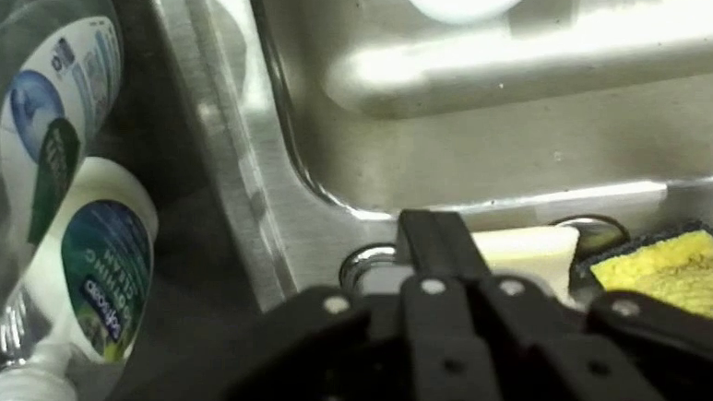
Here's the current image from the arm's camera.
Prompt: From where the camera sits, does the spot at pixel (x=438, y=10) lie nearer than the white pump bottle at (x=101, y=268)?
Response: yes

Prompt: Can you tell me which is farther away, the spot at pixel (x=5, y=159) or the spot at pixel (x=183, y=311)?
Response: the spot at pixel (x=183, y=311)

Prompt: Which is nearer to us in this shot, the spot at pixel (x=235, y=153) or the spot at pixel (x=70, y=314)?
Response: the spot at pixel (x=70, y=314)

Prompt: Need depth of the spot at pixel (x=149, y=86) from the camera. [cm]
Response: 29.9 centimetres

